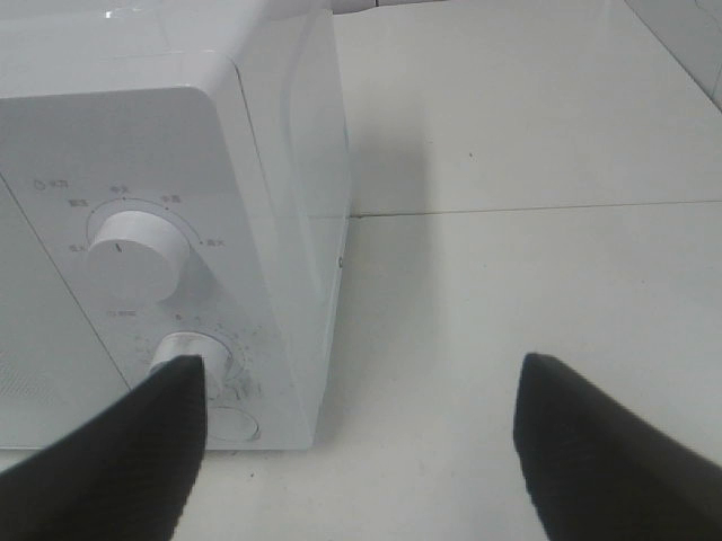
Prompt: Which way must you shift to be aligned with the round button seen at x=139, y=253: left or right?
Response: Left, judging by the image.

Prompt: Along the line the hand is pointing, how far ahead of the fingertips does the round button seen at x=139, y=253 lie? Round it.
Response: That'd be 4 inches.

